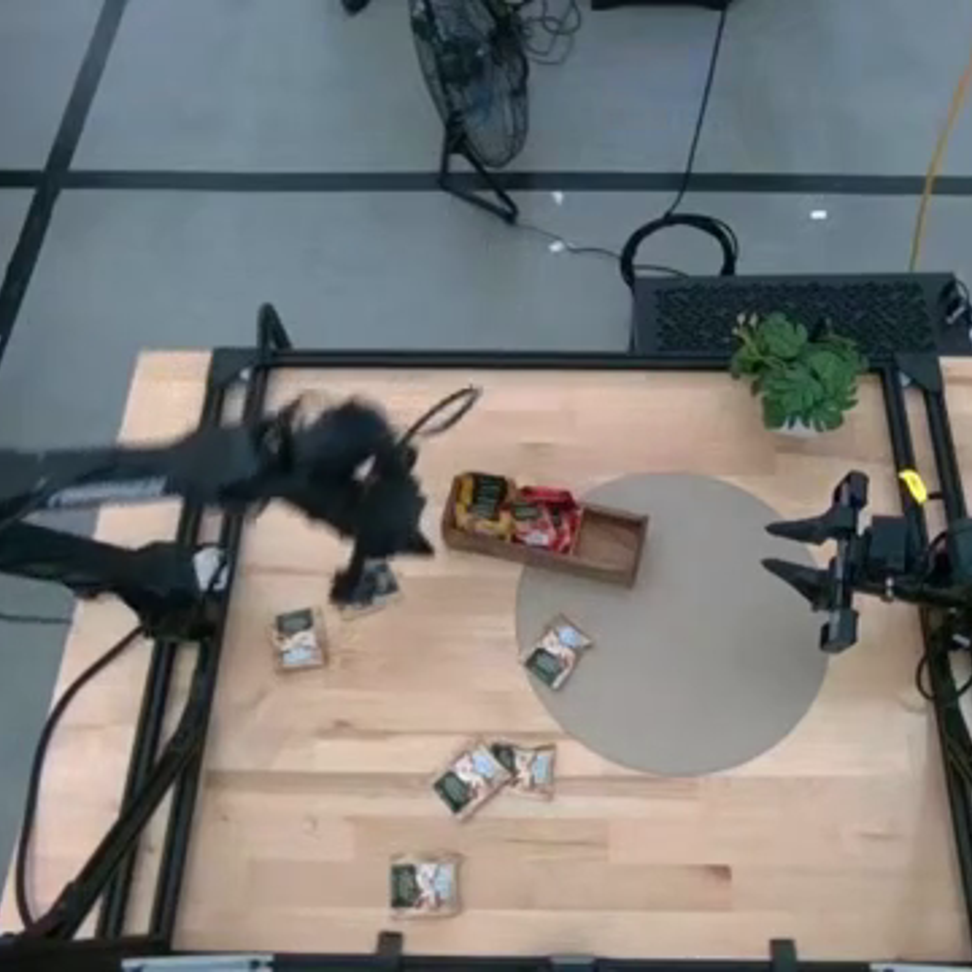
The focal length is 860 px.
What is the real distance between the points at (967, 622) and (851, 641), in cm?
18.7
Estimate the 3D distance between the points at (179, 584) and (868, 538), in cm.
70.9
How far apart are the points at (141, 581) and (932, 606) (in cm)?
79.7
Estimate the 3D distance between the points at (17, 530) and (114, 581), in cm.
11.5
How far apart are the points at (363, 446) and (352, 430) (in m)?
0.018
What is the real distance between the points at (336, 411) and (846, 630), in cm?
51.1
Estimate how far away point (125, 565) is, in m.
0.867
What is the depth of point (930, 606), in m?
0.851
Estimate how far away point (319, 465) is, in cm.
79.4
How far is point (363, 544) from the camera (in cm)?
88.0
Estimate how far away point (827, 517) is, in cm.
86.2
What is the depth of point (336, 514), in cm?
83.4
